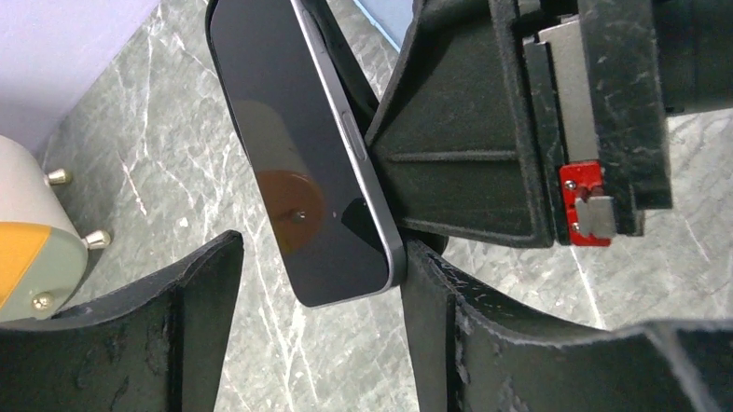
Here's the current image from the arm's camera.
**how much left or right till im lined up with the phone located at (330, 216)**
right: 0.4cm

**What distance along the pointing axis separates the jaws from the phone located at (330, 216)?**
roughly 0.5cm

